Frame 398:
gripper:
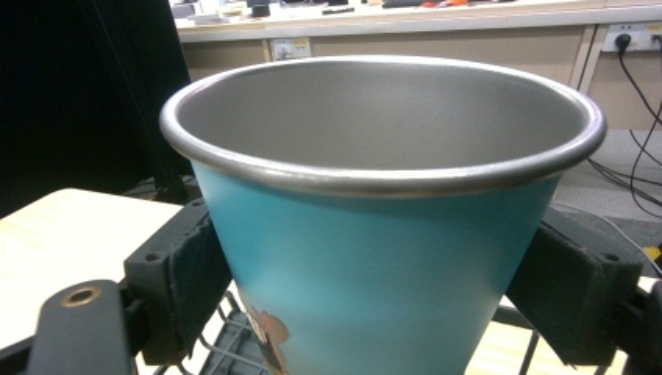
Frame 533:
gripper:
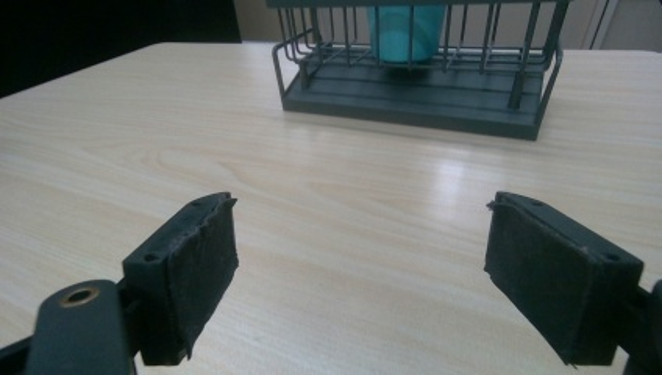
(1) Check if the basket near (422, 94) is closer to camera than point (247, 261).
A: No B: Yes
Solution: A
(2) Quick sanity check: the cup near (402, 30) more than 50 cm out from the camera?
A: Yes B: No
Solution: B
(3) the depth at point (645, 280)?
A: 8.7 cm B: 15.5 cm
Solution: B
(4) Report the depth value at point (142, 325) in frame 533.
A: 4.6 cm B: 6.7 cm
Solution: B
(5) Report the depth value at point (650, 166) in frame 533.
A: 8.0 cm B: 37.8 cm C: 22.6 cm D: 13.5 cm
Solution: C
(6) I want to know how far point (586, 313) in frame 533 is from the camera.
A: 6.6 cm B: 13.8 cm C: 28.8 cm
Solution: A
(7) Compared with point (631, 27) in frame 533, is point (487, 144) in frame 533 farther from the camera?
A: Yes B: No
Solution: B
